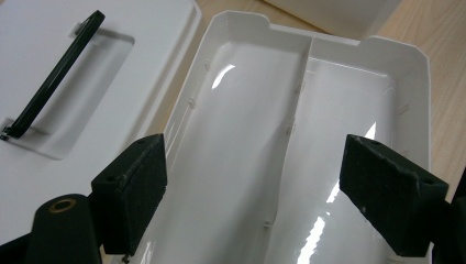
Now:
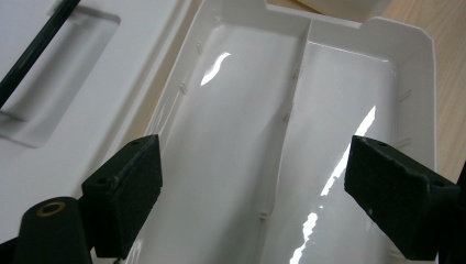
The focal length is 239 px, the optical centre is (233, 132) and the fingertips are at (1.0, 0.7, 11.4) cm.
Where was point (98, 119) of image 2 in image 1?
[115, 133]
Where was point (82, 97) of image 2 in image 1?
[101, 112]
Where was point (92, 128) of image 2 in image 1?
[110, 141]
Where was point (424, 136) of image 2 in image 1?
[420, 149]
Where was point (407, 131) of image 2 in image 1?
[405, 144]
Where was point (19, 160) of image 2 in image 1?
[43, 170]
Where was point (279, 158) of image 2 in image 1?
[282, 169]
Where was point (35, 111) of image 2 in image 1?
[58, 125]
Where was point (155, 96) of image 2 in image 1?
[166, 110]
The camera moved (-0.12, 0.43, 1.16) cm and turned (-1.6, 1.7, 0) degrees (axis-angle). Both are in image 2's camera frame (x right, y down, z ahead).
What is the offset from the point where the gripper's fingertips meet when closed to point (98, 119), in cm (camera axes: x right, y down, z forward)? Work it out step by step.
In image 1: (115, 133)
Lens distortion: small
Without the rotation = (115, 133) rotated by (1.6, -1.7, 0) degrees = (106, 126)
Disparity in x = 106 - 98 = 8 px, too small to triangulate
Depth by eye: about 15.3 cm
Right of the camera = (x - centre x) * depth / focal length = (98 - 233) * 15.3 / 239 = -8.6 cm
Down from the camera = (y - centre y) * depth / focal length = (119 - 132) * 15.3 / 239 = -0.8 cm
From the fingertips = (right, down, depth) - fingertips = (-8.6, -0.8, 15.3) - (1.0, 0.7, 11.4) = (-9.6, -1.5, 3.9) cm
Between the fingers? no
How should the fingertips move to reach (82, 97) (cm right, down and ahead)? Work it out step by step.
In image 1: (101, 112)
Lens distortion: small
Without the rotation = (101, 112) rotated by (1.6, -1.7, 0) degrees = (91, 105)
Disparity in x = 91 - 82 = 9 px, too small to triangulate
Depth by eye: about 15.9 cm
Right of the camera = (x - centre x) * depth / focal length = (82 - 233) * 15.9 / 239 = -10.0 cm
Down from the camera = (y - centre y) * depth / focal length = (97 - 132) * 15.9 / 239 = -2.3 cm
From the fingertips = (right, down, depth) - fingertips = (-10.0, -2.3, 15.9) - (1.0, 0.7, 11.4) = (-11.0, -3.0, 4.5) cm
Between the fingers? no
